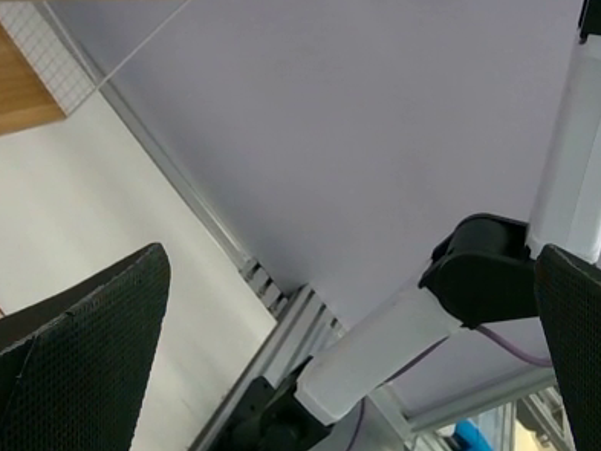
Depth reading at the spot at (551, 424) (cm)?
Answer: Looks like 139.0 centimeters.
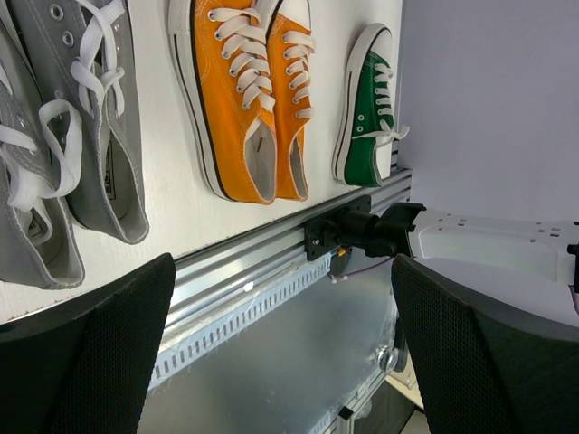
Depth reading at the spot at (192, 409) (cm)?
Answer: Looks like 45.3 centimeters.
